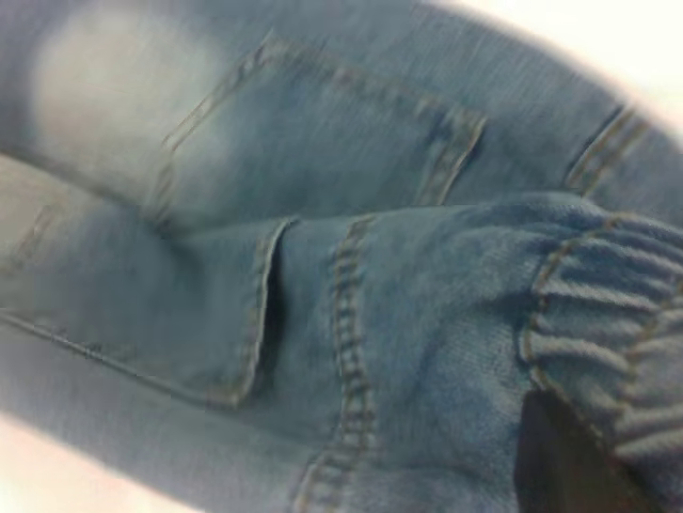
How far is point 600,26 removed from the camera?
21.5 cm
